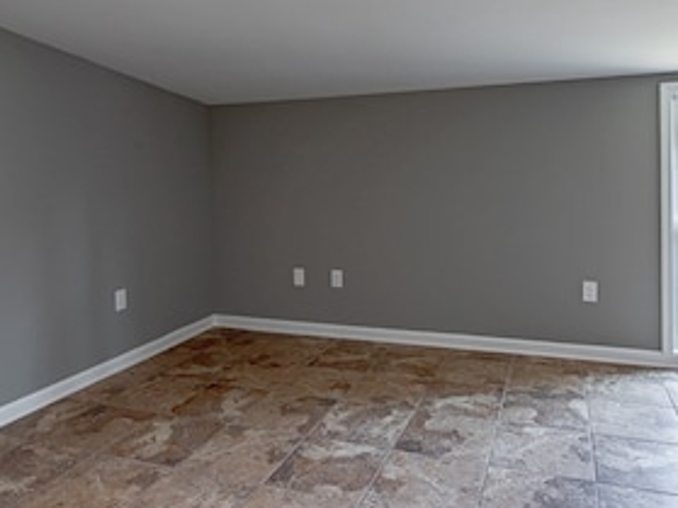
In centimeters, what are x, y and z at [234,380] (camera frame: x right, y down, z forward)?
(-63, 73, 334)

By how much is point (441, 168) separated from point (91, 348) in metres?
2.60

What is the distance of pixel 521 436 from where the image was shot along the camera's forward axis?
251cm

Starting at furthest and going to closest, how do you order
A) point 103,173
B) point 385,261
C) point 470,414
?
point 385,261 → point 103,173 → point 470,414

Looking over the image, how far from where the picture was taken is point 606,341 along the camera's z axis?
343 centimetres

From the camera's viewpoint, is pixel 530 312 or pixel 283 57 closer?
pixel 283 57

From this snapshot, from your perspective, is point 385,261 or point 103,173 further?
point 385,261

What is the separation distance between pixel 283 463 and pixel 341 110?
2532mm

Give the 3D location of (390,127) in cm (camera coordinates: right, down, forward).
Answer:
(41, -101, 374)

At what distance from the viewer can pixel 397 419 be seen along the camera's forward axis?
2.74 meters

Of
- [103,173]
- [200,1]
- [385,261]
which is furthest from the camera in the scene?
[385,261]

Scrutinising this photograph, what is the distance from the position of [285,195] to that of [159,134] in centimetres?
106

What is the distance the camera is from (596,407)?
2.78 meters

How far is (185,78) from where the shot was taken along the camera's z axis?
11.3 feet

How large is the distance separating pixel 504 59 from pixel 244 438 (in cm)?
250

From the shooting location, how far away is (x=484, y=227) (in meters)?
3.63

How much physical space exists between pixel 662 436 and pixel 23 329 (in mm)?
3291

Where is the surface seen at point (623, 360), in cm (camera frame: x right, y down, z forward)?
(192, 67, 340)

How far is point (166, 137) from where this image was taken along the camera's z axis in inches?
149

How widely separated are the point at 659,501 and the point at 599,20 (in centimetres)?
202

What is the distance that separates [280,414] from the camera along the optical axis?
2.85m

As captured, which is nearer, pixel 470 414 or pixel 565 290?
pixel 470 414

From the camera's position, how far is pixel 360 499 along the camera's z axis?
2.11m
